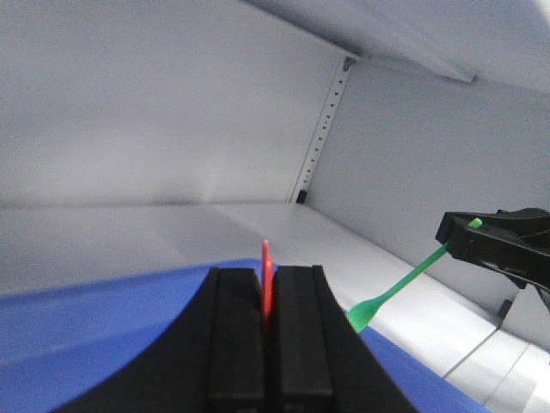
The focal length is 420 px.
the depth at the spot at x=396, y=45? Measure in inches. 19.5 inches from the camera.
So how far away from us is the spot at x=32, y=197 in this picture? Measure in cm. It's about 41.5 centimetres away.
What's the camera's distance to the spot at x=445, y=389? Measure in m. The depth is 0.290 metres.
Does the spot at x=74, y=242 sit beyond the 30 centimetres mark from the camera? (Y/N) Y
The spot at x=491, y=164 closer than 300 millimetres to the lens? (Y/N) N
